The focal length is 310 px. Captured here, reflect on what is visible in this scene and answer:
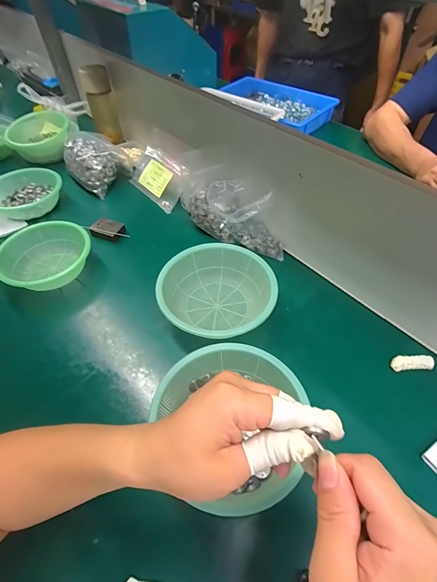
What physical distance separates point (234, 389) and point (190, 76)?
3.816ft

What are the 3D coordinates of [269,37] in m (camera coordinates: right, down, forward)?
(0.205, -1.016, 1.231)

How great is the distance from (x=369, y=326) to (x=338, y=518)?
1.283 ft

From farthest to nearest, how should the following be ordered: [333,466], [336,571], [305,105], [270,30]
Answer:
[270,30]
[305,105]
[333,466]
[336,571]

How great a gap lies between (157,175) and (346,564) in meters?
0.756

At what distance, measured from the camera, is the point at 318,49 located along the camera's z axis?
39.40 inches

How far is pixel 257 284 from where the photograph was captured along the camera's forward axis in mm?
538

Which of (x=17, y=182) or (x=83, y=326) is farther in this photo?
(x=17, y=182)

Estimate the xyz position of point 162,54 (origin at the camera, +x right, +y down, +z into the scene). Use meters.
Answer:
(-0.171, -0.720, 0.934)

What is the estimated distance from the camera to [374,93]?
3.656 ft

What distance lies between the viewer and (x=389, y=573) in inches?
5.98

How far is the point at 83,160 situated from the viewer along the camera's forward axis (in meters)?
0.750

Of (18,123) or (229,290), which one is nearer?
(229,290)

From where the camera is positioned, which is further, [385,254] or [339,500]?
[385,254]

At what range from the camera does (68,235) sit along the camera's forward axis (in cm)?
63.6

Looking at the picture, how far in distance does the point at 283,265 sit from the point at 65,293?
0.425 meters

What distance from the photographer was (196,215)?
63.2 cm

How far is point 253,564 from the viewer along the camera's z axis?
1.073ft

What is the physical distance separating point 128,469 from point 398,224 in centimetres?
67.8

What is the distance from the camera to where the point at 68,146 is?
76.1cm

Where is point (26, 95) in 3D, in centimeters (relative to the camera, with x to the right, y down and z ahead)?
(-60.5, -61.6, 96.5)

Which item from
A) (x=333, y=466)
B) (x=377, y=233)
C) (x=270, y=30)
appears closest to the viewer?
(x=333, y=466)

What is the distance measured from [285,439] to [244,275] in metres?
0.385
